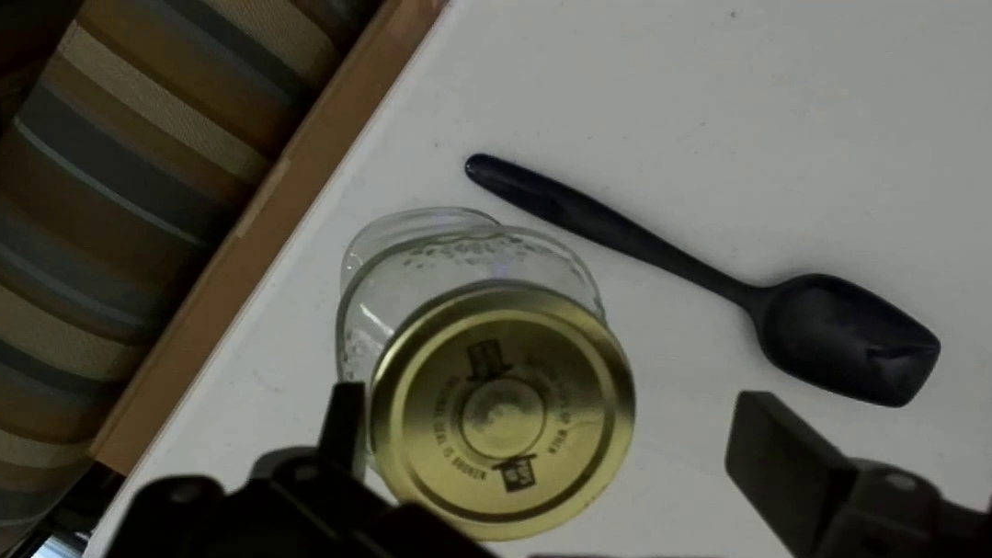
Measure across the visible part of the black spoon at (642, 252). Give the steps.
Real size ~ 24.3 cm
Edge pixels: (470, 179), (929, 375)
Apparent size = sqrt((929 - 470)**2 + (375 - 179)**2) = 499 px
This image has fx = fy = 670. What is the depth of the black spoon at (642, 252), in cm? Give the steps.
Depth = focal length * real size / apparent size = 670 * 24.3 / 499 = 32.6 cm
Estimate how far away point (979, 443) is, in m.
0.38
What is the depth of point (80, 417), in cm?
39.7
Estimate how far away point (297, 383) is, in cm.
34.0
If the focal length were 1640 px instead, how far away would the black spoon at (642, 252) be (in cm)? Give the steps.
Depth = focal length * real size / apparent size = 1640 * 24.3 / 499 = 79.9 cm
